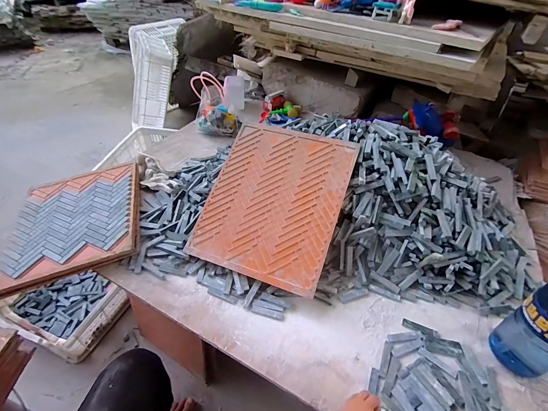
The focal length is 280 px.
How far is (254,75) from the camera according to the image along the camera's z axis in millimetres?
1292

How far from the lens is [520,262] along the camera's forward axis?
2.092 ft

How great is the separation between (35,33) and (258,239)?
255.5 cm

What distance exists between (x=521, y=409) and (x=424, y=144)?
1.786ft

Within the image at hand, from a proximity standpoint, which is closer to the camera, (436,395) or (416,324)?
(436,395)

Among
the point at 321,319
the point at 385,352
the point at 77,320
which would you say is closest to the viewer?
the point at 385,352

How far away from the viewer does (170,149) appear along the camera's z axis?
1.009 metres

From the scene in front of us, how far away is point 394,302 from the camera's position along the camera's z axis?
59.9 centimetres

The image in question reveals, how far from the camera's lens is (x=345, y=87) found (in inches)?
45.90

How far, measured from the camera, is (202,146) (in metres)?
1.038

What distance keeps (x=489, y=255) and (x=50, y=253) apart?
0.943 m

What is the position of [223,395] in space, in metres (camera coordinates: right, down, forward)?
(-0.157, 0.590, 0.886)

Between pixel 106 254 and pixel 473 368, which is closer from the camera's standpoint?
pixel 473 368

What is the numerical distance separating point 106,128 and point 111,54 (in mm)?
999

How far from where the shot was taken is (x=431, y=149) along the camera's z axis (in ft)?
2.274

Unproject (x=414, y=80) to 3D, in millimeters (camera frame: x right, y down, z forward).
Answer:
(497, -443, 1005)

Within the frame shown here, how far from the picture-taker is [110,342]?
1003 millimetres

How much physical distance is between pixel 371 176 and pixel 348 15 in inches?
21.05

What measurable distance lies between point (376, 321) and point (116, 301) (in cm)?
90.6

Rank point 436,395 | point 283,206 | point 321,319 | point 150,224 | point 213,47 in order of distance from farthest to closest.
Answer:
point 213,47
point 150,224
point 283,206
point 321,319
point 436,395

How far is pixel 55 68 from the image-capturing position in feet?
6.560

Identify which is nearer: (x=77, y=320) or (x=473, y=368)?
(x=473, y=368)

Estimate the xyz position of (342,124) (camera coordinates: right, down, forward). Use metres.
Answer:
(0.175, -0.208, 0.729)
